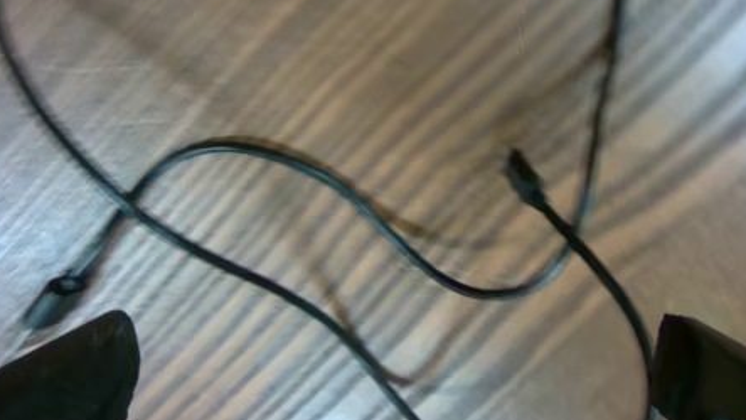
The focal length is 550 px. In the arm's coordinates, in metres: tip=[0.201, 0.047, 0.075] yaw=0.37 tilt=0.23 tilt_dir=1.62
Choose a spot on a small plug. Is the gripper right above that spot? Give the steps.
Small plug: pixel (522, 177)
Where the gripper would land: (385, 188)
Gap right in the picture ≈ 0.046 m
Gap up in the picture ≈ 0.003 m
Picture right, in the arm's axes = (cos(yaw), sin(yaw)) = (cos(0.37), sin(0.37)) = (0.932, 0.362)
Picture up, in the arm's axes = (-sin(yaw), cos(yaw)) = (-0.362, 0.932)
Move = gap right × picture right + gap up × picture up = 0.046 × (0.932, 0.362) + 0.003 × (-0.362, 0.932) = (0.042, 0.019) m
Goal = tip + move = (0.201, 0.047) + (0.042, 0.019) = (0.243, 0.066) m
Distance to move = √(0.042² + 0.019²) = 0.046 m
Lined up (within 0.02 m)? 0.046 ≥ 0.02, so no
